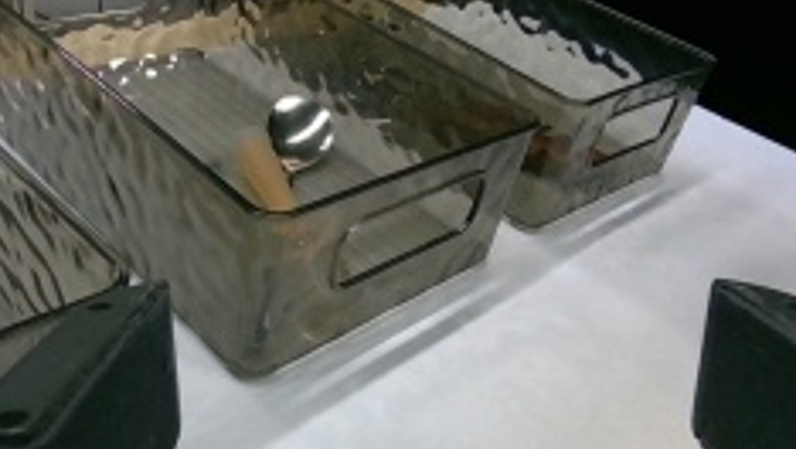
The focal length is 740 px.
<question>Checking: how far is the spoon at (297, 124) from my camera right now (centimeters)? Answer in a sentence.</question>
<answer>In camera coordinates, the spoon at (297, 124) has a depth of 37.5 centimeters.</answer>
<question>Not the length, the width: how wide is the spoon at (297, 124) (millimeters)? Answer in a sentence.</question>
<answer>Measured across, the spoon at (297, 124) comes to 32 millimeters.</answer>
